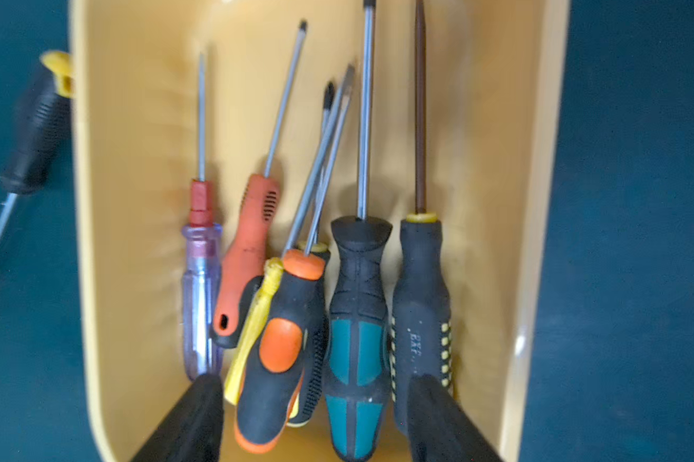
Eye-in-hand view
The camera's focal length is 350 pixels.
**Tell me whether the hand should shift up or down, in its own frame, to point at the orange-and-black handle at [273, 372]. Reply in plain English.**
In the tool frame, pointing straight at the orange-and-black handle at [273, 372] requires the gripper to move down.

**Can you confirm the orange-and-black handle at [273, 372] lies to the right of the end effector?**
nope

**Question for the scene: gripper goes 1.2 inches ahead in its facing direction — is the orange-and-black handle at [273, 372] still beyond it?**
yep

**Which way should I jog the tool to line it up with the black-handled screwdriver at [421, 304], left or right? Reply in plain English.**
Confirmed: right.

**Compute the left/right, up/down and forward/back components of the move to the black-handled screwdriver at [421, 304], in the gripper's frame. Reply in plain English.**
Shift 1.9 inches right, 0.9 inches down and 2.4 inches forward.

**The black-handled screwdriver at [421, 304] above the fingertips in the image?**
Yep.

